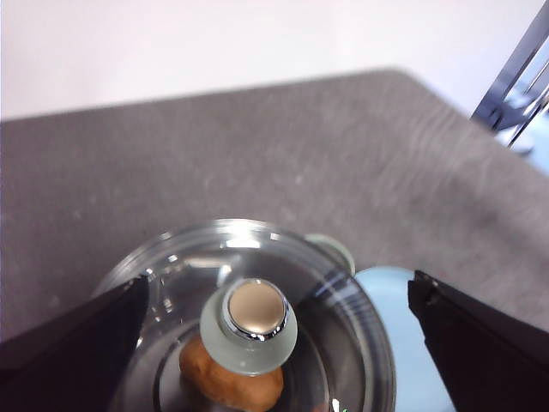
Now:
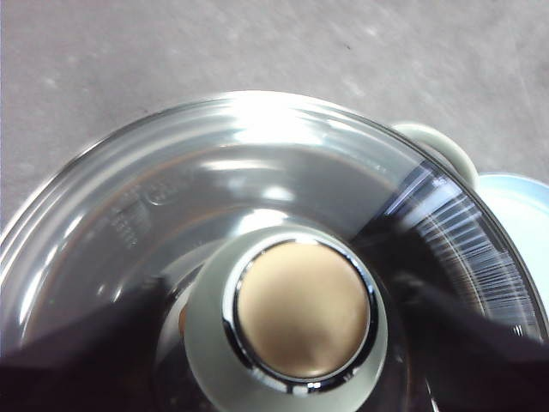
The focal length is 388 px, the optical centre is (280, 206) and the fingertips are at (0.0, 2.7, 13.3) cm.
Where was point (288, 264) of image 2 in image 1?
[249, 291]
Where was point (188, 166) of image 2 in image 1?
[185, 262]
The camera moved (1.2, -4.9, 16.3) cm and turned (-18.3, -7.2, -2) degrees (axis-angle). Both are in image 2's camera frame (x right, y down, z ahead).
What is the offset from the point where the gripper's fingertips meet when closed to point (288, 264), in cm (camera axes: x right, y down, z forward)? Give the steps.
Same point in image 1: (249, 291)
Lens distortion: small
Corrected for the turn = (249, 291) rotated by (18.3, 7.2, 2) degrees = (298, 165)
Shift in y = 165 - 264 = -99 px
Pixels from centre = 165 - 206 = -41 px
Depth = (focal length * move down - pixels from centre * move ahead) / shift = (388 * (-4.9) - (-41) * 16.3) / (-99) = (-1901.2 - (-668.3)) / (-99) = -1232.9 / (-99) = 12.5 cm
Right of the camera = (x - centre x) * depth / focal length = (288 - 280) * 12.5 / 388 = 0.3 cm
Down from the camera = (y - centre y) * depth / focal length = (264 - 206) * 12.5 / 388 = 1.9 cm
Offset = (right, down, depth) - fingertips = (0.3, 1.9, 12.5) - (0.0, 2.7, 13.3) = (0.3, -0.8, -0.8) cm
If I closed now, would that point be between the fingertips? maybe
